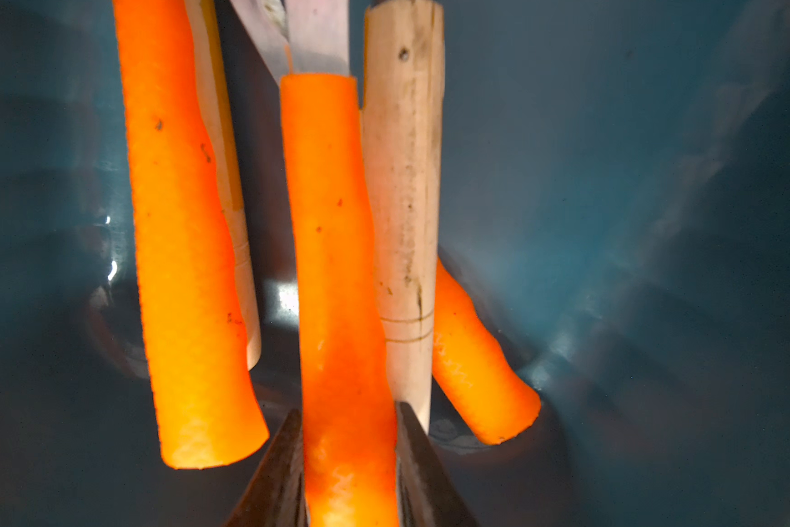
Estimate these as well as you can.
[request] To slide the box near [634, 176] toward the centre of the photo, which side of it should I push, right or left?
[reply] right
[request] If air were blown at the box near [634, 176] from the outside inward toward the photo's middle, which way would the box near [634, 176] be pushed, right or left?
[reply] left
